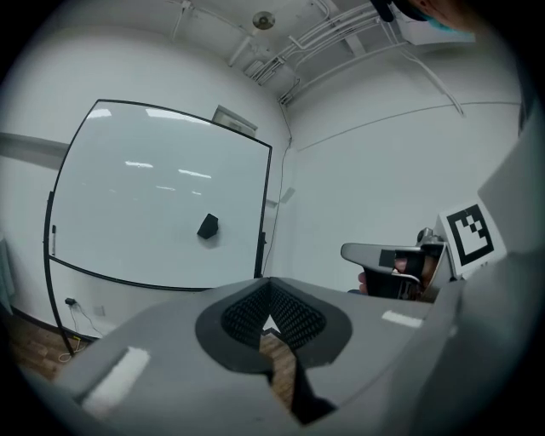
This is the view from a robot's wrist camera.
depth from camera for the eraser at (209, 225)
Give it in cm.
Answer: 53.5 centimeters.
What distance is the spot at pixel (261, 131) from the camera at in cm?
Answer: 126.7 centimeters.
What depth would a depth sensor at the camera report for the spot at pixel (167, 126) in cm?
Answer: 45.8 centimeters.
